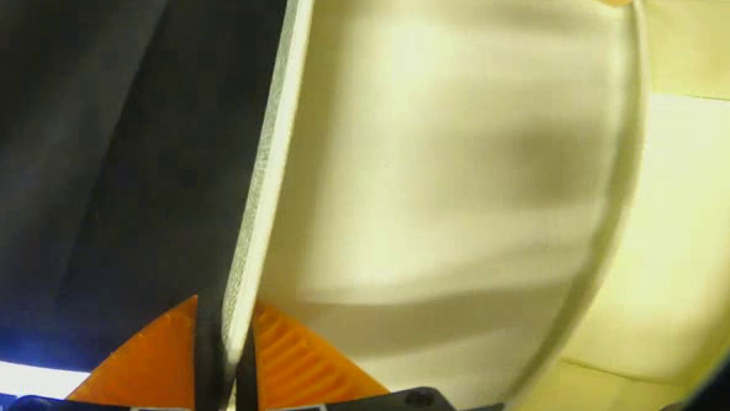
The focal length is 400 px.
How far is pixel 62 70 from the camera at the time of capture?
1.599 feet

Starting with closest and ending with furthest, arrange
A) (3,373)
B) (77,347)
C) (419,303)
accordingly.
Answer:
(419,303), (3,373), (77,347)

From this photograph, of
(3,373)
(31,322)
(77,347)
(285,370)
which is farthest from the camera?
(77,347)

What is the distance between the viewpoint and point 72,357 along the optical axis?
604 mm

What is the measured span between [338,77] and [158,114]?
1.939 ft

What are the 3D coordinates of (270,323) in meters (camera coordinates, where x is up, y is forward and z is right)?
(-0.046, 0.129, -0.028)

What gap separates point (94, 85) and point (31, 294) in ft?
1.509

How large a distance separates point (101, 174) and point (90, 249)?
16.2 cm

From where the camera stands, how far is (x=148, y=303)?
27.32 inches

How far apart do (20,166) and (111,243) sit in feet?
0.757

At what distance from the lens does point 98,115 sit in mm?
550

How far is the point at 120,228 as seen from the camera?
62.5cm

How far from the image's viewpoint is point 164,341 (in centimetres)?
10.7

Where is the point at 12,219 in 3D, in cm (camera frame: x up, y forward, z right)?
(-5.7, 48.8, -56.8)

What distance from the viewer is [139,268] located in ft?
2.187

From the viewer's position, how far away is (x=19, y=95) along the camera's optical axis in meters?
0.448

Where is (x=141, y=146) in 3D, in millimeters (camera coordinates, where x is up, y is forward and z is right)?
(111, 615, -383)

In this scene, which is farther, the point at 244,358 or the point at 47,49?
the point at 47,49

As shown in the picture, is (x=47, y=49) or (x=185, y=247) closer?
(x=47, y=49)

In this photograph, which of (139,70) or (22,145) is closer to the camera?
(22,145)

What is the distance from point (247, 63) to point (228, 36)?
0.072 meters

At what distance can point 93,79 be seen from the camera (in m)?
0.527

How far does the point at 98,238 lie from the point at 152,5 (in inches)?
19.79
